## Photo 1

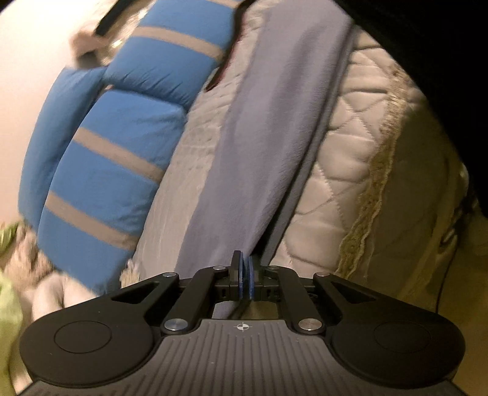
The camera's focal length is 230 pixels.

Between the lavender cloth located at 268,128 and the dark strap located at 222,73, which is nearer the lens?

the lavender cloth

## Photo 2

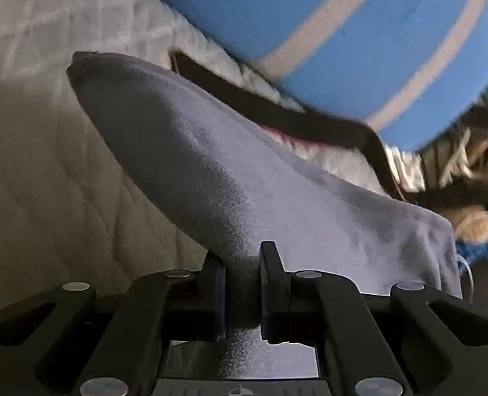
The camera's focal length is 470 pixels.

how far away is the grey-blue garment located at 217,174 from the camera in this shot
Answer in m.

0.141 m

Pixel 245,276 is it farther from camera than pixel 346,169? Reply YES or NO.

NO

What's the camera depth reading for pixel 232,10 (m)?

0.487 m

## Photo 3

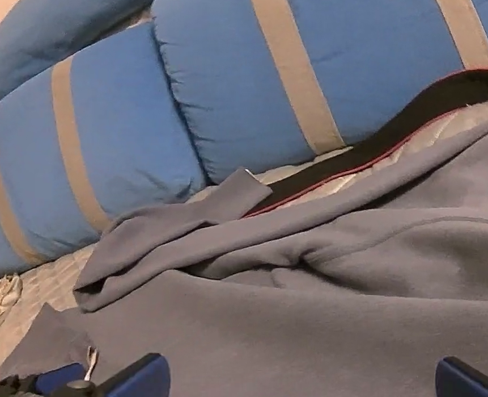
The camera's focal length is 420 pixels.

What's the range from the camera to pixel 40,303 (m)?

0.618 m

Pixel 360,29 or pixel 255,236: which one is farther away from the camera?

pixel 360,29

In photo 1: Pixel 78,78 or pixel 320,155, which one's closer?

pixel 320,155

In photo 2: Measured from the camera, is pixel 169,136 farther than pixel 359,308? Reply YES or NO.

YES

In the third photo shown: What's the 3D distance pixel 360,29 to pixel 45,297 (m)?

0.608 m

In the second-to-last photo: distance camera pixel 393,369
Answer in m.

0.066 m

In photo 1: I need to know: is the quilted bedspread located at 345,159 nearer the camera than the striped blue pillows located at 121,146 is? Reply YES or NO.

YES

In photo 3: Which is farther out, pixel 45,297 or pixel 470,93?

pixel 45,297

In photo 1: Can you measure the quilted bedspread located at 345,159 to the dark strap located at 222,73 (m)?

0.478 m

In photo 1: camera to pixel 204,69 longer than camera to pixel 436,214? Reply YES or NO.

YES

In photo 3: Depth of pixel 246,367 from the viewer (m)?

0.255 m

